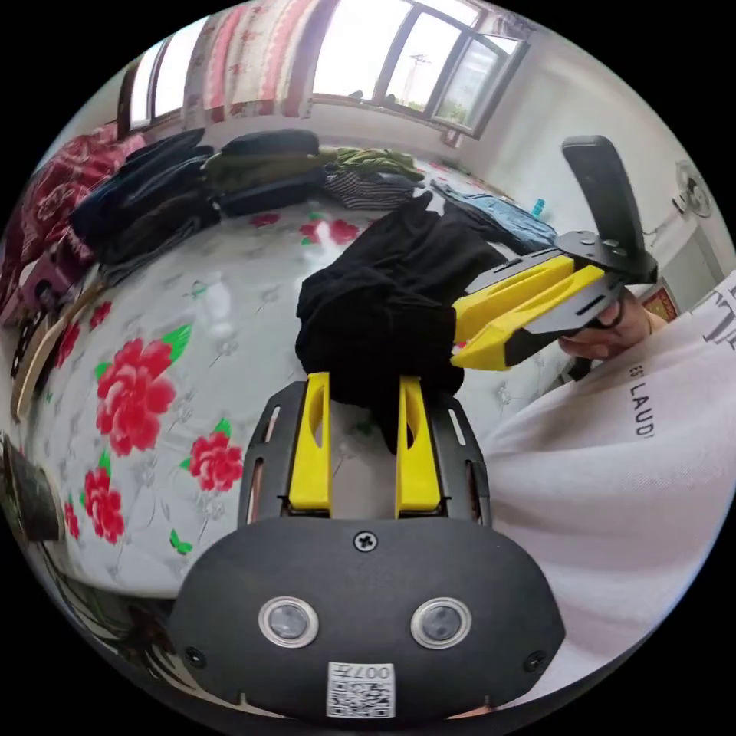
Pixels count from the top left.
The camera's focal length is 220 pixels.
From this vantage point, how far off is the spot at (259, 317)? Answer in a sentence. The spot at (259, 317) sits about 350 mm away.
Measure how far the spot at (478, 385) and the spot at (225, 237) are from each other. Tell me briefly. Best guess: 706 mm.
Please report the distance between the lens and the spot at (234, 504). Tell me briefly. Around 223 mm.
